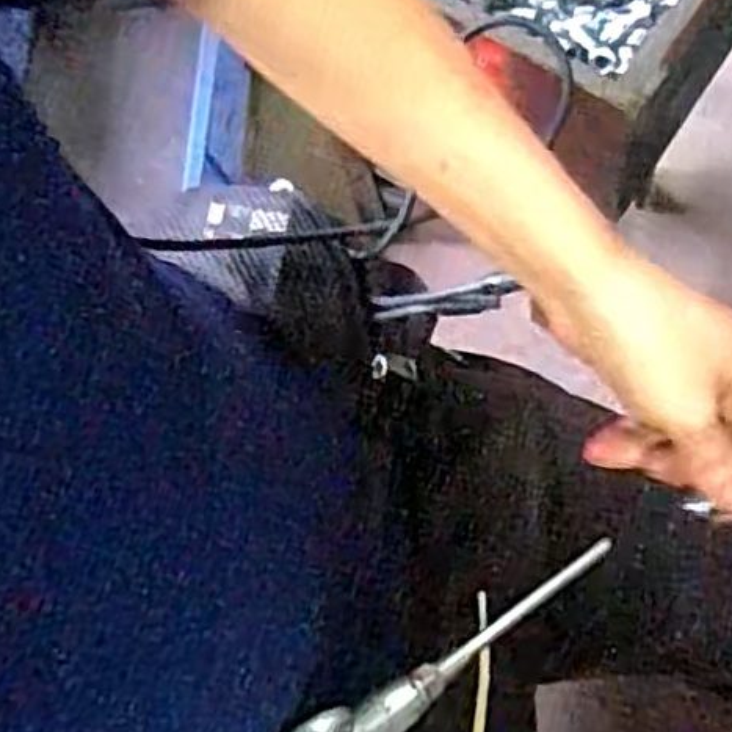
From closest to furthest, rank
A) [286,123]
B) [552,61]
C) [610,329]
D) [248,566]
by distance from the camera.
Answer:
[610,329]
[248,566]
[552,61]
[286,123]

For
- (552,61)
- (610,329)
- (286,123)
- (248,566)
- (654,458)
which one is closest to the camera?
(610,329)

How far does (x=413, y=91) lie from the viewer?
1.186ft

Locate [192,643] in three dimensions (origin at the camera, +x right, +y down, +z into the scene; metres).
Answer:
(-0.066, 0.108, 0.422)

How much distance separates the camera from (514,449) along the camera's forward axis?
0.53m

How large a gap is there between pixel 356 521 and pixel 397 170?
17.8cm

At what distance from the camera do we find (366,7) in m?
0.35

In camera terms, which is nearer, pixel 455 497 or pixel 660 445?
pixel 660 445

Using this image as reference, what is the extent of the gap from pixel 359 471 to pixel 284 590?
67mm

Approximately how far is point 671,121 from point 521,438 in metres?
0.26

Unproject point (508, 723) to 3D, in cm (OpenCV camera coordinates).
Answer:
(7.8, 18.8, 54.5)

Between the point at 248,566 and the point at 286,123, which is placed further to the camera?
the point at 286,123

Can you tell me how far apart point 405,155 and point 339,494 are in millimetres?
177

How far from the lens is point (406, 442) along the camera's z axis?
19.81 inches

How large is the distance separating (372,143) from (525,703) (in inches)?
12.76

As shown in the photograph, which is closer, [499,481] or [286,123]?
[499,481]

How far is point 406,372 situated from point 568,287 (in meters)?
0.18

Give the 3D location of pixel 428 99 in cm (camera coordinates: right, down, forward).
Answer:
(2.3, -9.9, 36.1)

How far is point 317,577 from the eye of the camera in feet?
1.51

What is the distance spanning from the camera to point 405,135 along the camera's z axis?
0.37 m

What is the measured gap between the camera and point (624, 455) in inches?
15.80

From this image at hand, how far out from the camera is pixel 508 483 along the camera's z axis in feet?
1.71

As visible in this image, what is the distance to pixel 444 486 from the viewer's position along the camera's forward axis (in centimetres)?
50.6
